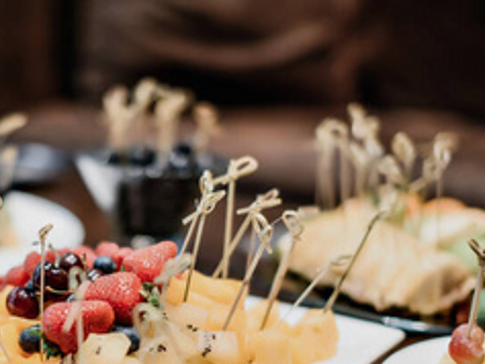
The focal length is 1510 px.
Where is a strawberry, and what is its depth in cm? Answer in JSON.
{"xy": [91, 322], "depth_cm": 86.9}
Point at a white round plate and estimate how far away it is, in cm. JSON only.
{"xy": [21, 209], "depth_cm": 134.2}
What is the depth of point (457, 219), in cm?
118.4
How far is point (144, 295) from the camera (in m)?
0.89
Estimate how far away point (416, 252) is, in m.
1.09
